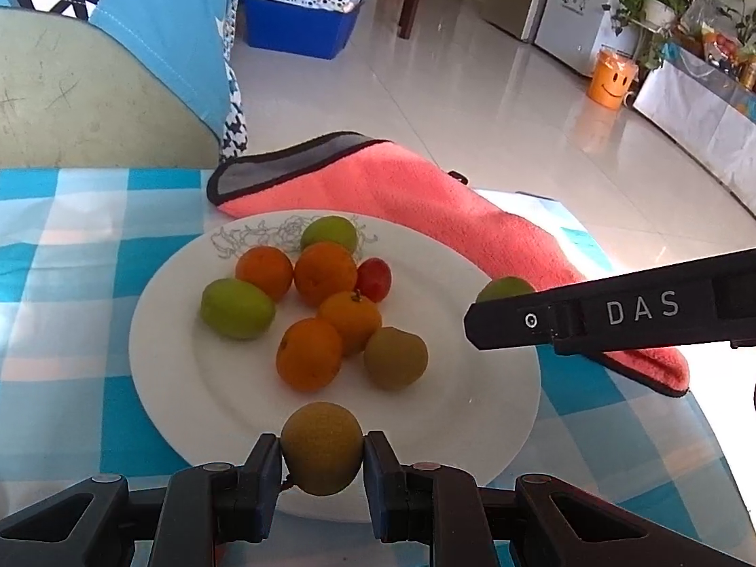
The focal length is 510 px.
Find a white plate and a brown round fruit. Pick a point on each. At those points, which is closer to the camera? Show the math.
White plate: pixel (190, 398), depth: about 21.3 cm
Brown round fruit: pixel (322, 449), depth: about 13.9 cm
Depths: 13.9 < 21.3
Closer to the camera: brown round fruit
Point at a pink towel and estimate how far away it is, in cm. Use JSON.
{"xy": [428, 208], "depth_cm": 32.9}
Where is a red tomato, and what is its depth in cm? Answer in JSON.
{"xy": [373, 279], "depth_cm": 27.0}
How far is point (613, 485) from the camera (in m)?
0.22
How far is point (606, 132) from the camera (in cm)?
165.4
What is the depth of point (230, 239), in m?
0.29
